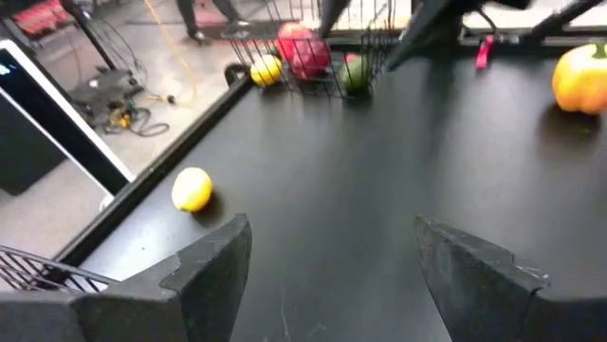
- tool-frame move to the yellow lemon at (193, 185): Left by 167mm, down by 104mm, forward by 294mm.
